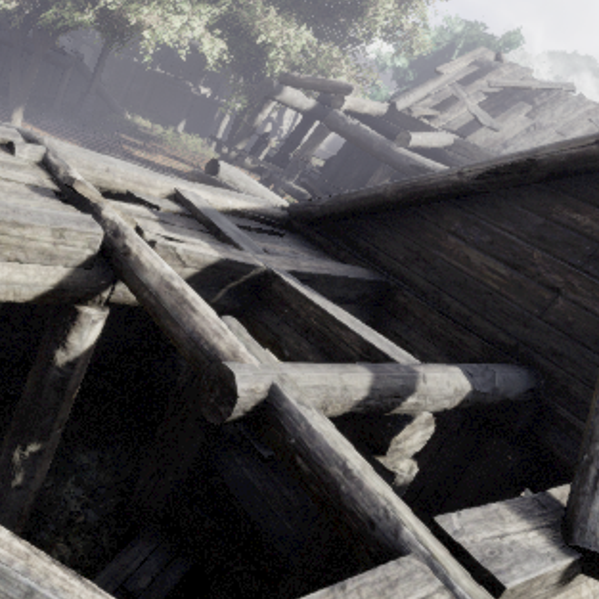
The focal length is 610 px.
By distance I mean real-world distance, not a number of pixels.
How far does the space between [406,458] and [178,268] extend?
288 centimetres

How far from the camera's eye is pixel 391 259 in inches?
364

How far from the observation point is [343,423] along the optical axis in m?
9.74

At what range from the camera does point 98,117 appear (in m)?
27.7

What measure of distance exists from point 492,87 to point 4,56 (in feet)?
65.8

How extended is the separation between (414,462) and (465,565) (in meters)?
2.45

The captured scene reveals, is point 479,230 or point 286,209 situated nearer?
point 479,230

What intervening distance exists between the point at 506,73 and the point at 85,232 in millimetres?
18100

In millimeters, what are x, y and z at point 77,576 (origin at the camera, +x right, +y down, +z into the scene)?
(-721, 880, 1998)

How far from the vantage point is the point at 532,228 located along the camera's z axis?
7.97 meters

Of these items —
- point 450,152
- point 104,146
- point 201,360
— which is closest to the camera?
point 201,360

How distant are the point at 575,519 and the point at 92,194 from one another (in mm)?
4859

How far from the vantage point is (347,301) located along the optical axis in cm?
861

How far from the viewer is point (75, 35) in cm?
3450

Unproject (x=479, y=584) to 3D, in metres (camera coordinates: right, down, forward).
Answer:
(0.95, 1.55, 3.86)

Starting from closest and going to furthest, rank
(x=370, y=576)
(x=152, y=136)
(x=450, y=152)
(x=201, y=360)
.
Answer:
(x=370, y=576)
(x=201, y=360)
(x=450, y=152)
(x=152, y=136)

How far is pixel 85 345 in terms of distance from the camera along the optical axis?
610cm

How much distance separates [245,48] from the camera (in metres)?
21.1

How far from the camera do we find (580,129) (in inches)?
717

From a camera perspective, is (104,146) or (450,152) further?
(104,146)

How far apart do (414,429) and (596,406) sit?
61.5 inches

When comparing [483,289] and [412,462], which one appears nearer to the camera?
[412,462]

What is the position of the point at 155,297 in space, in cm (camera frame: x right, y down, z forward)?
(-123, -3, 512)
